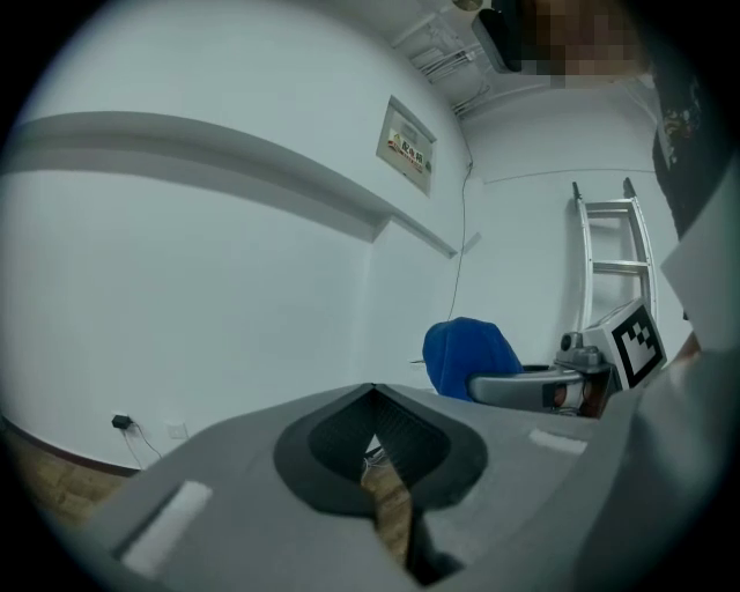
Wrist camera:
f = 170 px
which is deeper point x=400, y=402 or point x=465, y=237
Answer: point x=465, y=237
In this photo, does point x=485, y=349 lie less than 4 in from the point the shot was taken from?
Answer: No
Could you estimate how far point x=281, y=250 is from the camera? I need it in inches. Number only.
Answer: 25.5
